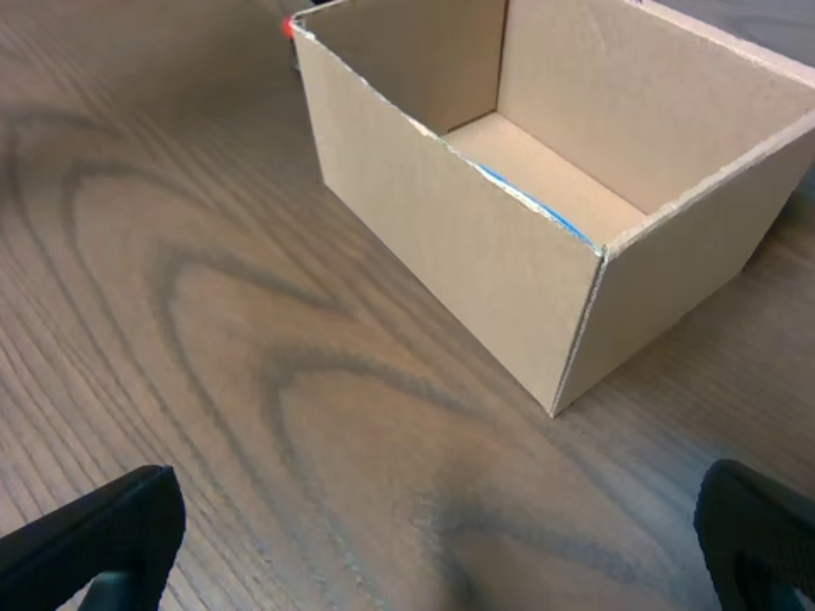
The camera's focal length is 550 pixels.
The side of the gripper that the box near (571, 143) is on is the right.
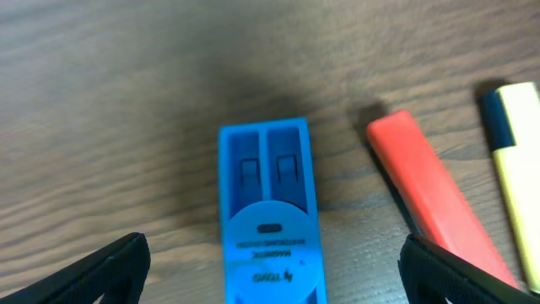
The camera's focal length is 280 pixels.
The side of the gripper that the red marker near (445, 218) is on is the right.
